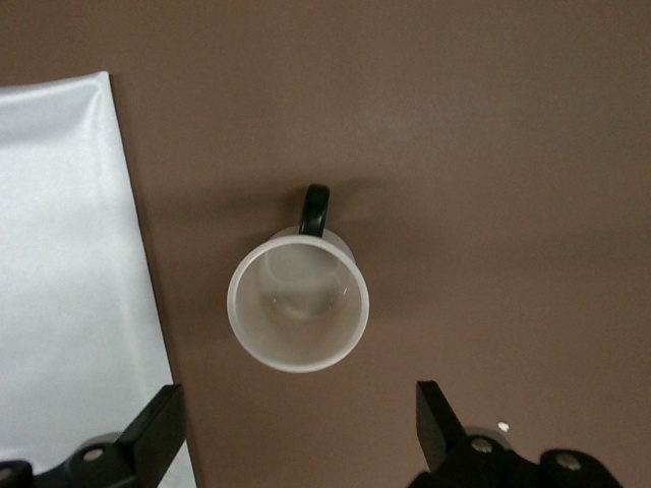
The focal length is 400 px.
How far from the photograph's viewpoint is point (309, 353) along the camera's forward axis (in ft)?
0.974

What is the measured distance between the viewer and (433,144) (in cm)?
32.3

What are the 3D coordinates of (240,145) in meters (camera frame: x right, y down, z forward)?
(-0.073, -0.083, 0.326)

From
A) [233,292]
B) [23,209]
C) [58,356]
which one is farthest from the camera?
[58,356]

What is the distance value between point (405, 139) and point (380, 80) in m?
0.050

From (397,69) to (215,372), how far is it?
0.310 metres

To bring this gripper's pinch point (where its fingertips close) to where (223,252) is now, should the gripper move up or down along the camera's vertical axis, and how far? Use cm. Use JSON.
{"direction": "up", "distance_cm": 5.4}

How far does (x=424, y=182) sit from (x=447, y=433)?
245 millimetres

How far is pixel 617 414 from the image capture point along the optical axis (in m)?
0.366

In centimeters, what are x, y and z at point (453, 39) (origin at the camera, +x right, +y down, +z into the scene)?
(9.8, -16.2, 30.6)

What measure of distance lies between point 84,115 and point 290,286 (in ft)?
0.728

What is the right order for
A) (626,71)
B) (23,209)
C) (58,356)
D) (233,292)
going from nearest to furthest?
(233,292) < (626,71) < (23,209) < (58,356)

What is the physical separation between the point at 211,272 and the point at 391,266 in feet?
0.521

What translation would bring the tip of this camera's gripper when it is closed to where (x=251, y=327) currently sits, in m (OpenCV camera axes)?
(-0.046, 0.002, 0.129)

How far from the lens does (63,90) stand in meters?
0.318

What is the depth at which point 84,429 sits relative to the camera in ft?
1.252

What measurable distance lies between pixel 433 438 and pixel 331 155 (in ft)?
0.807

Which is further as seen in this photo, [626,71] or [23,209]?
[23,209]

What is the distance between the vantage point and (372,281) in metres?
0.347

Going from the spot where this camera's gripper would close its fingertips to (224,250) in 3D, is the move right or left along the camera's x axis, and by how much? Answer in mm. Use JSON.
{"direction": "left", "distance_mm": 80}

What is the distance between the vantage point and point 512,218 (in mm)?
333

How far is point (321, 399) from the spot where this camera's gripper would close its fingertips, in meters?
0.224

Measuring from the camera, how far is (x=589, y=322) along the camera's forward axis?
0.349 m

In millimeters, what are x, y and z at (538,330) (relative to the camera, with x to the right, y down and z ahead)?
(189, 77, 352)

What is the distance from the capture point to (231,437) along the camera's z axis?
38.1 cm

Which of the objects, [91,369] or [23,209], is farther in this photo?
[91,369]

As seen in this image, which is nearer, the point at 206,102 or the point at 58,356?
the point at 206,102
